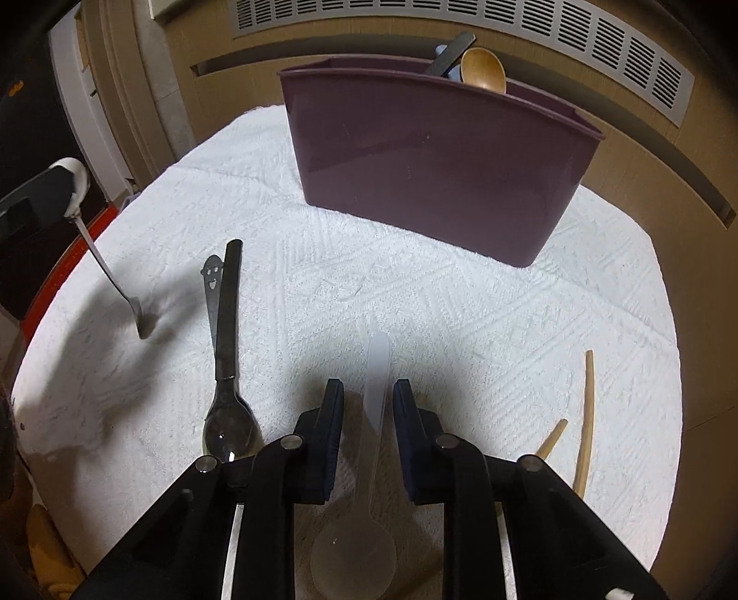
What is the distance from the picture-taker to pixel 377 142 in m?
0.14

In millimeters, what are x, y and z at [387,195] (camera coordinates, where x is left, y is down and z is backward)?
(-13, -74, -168)

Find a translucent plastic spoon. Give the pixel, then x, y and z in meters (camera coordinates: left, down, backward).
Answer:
[376, 383], at (-0.004, 0.034, -0.133)

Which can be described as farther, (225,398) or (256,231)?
(256,231)

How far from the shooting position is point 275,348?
14.2cm

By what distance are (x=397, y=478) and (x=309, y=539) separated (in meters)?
0.05

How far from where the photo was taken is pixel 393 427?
0.403 ft

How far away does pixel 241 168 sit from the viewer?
0.786 feet

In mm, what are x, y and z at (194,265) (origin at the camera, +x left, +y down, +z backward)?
(124, -34, -175)

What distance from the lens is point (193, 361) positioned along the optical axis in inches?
5.43

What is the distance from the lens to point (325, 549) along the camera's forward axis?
3.44 inches

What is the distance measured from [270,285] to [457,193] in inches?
4.81

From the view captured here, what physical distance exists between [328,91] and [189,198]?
182mm

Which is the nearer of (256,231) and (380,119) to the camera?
(380,119)

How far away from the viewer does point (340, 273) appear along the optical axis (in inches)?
6.60

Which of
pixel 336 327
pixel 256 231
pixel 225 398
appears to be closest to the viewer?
pixel 225 398

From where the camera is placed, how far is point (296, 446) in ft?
0.24

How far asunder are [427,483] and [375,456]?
0.05 metres
